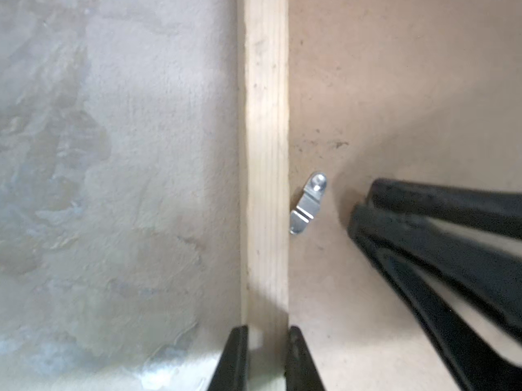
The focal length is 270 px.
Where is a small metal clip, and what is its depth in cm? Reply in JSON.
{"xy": [306, 208], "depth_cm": 10.7}
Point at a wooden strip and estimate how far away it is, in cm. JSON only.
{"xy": [263, 6], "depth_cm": 9.2}
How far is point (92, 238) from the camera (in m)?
0.10
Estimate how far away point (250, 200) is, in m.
0.09
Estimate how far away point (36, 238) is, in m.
0.10
